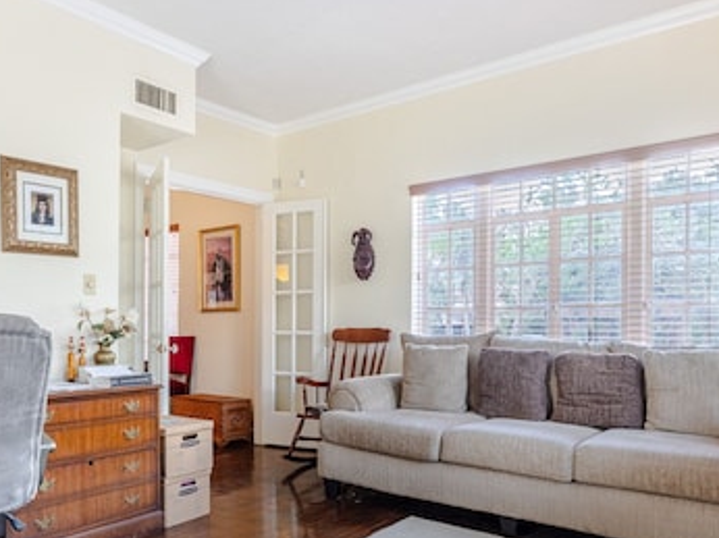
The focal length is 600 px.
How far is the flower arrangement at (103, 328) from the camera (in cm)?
340.0
